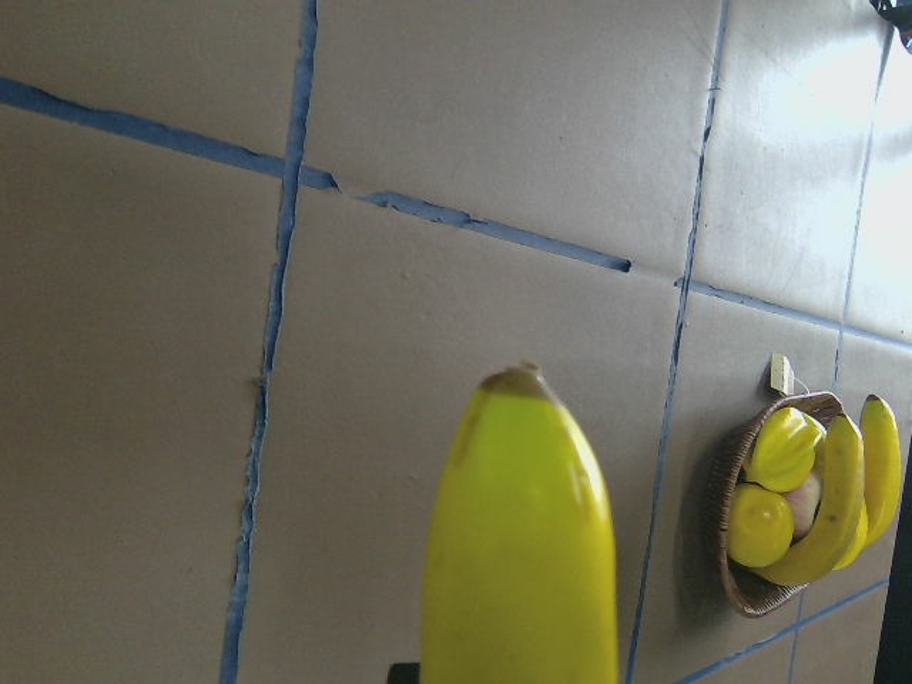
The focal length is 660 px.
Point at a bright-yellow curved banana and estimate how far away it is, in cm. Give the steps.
Location: (824, 547)
Edges: (787, 585), (861, 446)
Size in the image = √((861 - 787)² + (585 - 446)²) = 157 px
Real size ≈ 16.0 cm
Distance from the camera = focal length · real size / size in the image = 660 · 16.0 / 157 = 67.3 cm
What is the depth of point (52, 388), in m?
0.280
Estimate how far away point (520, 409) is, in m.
0.116
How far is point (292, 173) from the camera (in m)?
0.341
